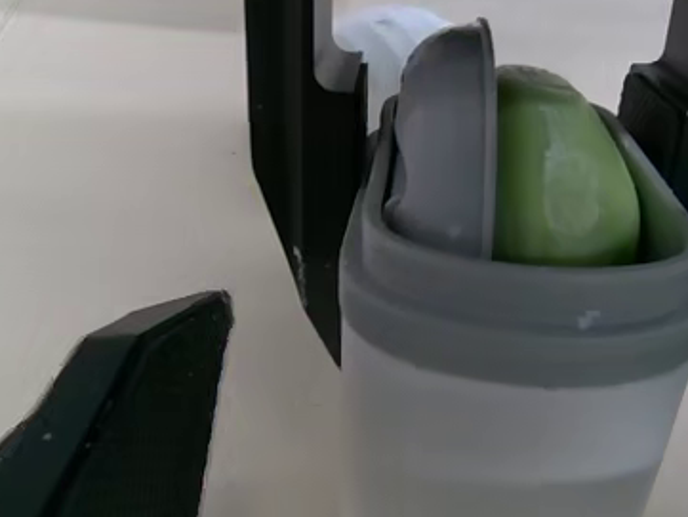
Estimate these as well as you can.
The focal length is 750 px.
Depth reading at point (370,374) in millimeters? Answer: 83 mm
Determine whether point (488,130) or point (279,153) is closer to the camera. Answer: point (488,130)
the depth at point (378,302) in millimeters? Answer: 78 mm
Quick one: depth of point (624,151) in millimeters? Answer: 90 mm
What distance is there between point (370,374) and point (429,474) in millimeters? Answer: 14 mm
Less than 40 mm from the camera: is that where point (429,474) is? (Y/N) Answer: N
Estimate the distance from the camera to point (477,176). (in millimeters) Answer: 78 mm
